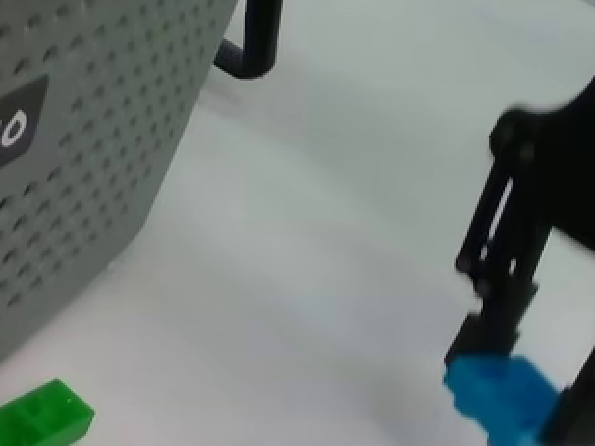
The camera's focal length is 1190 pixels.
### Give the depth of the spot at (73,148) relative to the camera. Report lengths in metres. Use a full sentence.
Along the camera's viewing axis, the spot at (73,148) is 0.302 m out.

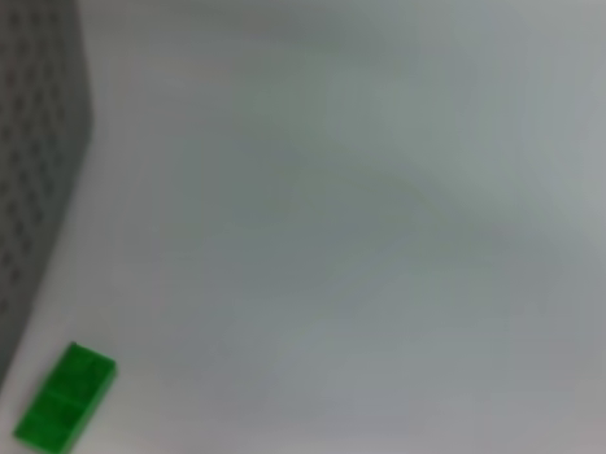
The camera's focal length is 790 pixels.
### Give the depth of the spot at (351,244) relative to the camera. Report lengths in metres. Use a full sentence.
Along the camera's viewing axis, the spot at (351,244) is 0.286 m out.

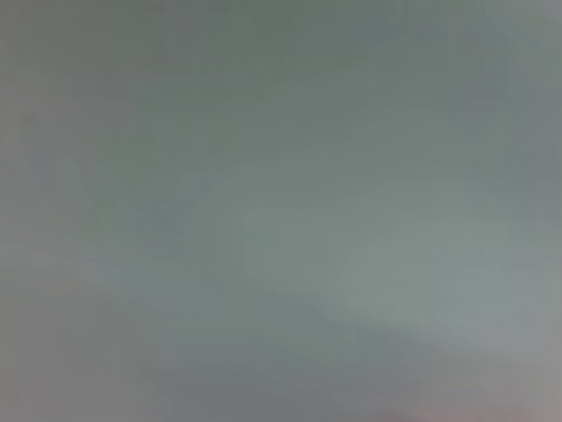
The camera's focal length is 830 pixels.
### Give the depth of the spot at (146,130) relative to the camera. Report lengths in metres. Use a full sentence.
Along the camera's viewing axis, the spot at (146,130) is 0.224 m out.

